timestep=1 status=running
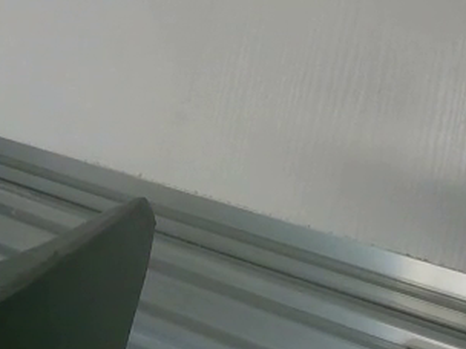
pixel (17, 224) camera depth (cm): 47.4
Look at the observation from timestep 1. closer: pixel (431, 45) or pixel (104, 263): pixel (104, 263)
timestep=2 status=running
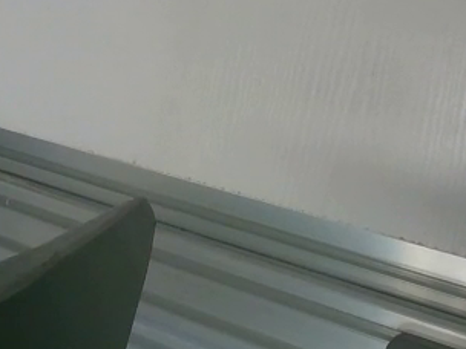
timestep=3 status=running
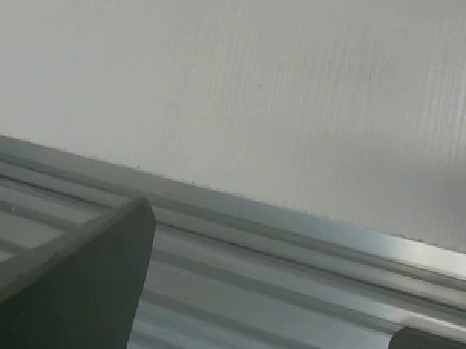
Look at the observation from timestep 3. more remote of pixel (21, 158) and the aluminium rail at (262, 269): pixel (21, 158)
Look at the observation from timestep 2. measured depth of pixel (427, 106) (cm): 31.3
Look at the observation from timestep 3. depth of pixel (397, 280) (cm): 33.9
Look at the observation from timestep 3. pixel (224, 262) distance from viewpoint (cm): 39.4
